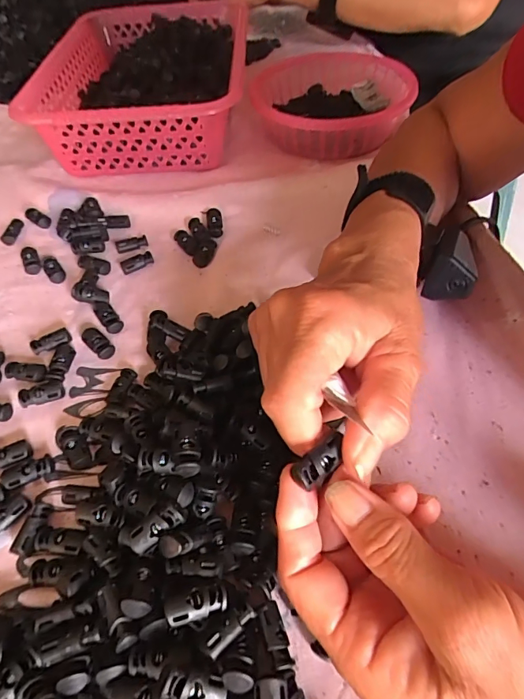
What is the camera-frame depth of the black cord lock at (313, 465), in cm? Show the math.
Opposite edges: (292, 479), (343, 435)
Physical size parallel to the image plane ~ 2.8 cm
Apparent size = sqrt((343 - 292)**2 + (479 - 435)**2) = 67 px
Focal length ~ 440 px
Depth = focal length * physical size / apparent size = 440 * 2.8 / 67 = 18.4 cm
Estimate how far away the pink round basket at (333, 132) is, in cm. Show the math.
Opposite edges: (250, 94), (417, 94)
Physical size parallel to the image plane ~ 18.7 cm
Apparent size = 417 - 250 = 167 px
Depth = focal length * physical size / apparent size = 440 * 18.7 / 167 = 49.3 cm
